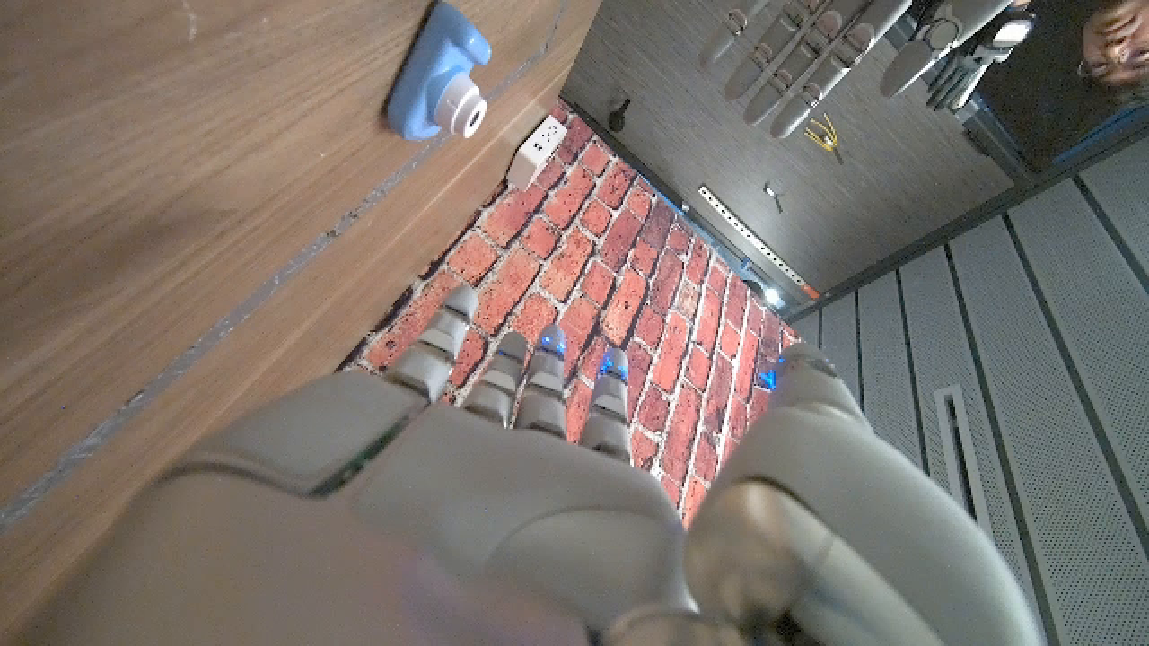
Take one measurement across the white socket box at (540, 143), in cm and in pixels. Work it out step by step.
True size ≈ 14.6 cm
Opposite edges: (513, 185), (556, 121)
Apparent size = √((556 − 513)² + (185 − 121)²) = 77 px
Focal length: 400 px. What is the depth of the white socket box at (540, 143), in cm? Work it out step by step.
Depth = focal length × true size / apparent size = 400 × 14.6 / 77 = 75.8 cm
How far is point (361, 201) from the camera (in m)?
0.314
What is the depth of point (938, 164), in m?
1.593
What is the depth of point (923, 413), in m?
1.412
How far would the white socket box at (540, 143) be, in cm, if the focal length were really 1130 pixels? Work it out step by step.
Depth = focal length × true size / apparent size = 1130 × 14.6 / 77 = 214.3 cm
